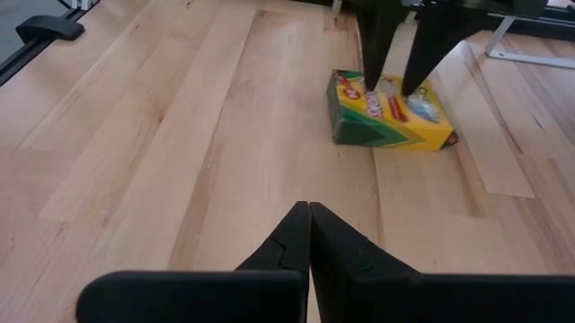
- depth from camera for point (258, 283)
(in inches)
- approximately 1.3 inches
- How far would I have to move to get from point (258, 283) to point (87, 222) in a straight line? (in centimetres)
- approximately 20.1 centimetres
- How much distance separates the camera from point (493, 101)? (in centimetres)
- approximately 31.8 centimetres
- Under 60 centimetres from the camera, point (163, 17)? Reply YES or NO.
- YES
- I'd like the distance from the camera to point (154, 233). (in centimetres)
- approximately 18.9 centimetres
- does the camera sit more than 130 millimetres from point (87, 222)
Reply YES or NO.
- YES
